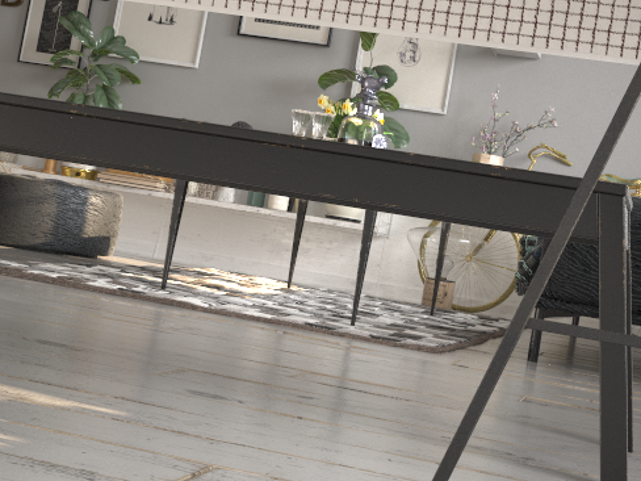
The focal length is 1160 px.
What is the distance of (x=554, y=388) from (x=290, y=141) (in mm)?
1446

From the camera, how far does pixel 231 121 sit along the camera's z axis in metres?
7.00

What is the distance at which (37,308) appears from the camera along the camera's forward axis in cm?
308

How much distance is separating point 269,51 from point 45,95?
1467 mm

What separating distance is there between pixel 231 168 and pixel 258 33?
16.9 feet

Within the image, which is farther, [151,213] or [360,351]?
[151,213]

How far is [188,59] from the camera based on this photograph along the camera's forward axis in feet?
23.2

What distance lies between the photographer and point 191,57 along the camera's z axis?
7071mm

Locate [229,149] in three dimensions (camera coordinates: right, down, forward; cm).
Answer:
(-15, -15, 195)

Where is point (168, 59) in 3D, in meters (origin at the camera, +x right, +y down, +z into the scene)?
(-0.92, -1.10, 7.11)

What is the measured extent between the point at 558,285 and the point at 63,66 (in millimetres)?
4421

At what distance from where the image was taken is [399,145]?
642 centimetres

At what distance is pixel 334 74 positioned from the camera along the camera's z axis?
260 inches

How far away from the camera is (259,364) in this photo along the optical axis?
260 centimetres

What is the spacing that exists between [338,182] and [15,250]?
12.8 feet

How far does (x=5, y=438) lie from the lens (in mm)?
1474

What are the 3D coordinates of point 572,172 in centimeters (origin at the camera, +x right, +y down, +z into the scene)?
(141, -38, 642)

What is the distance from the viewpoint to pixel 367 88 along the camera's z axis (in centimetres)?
411

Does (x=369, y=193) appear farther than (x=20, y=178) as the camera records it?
No

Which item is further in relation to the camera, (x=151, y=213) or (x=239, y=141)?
(x=151, y=213)

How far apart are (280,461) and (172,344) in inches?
46.8

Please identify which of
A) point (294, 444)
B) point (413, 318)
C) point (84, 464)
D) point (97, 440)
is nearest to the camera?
point (84, 464)

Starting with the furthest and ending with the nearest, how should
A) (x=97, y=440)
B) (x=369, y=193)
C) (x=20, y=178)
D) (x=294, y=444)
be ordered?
(x=20, y=178), (x=369, y=193), (x=294, y=444), (x=97, y=440)
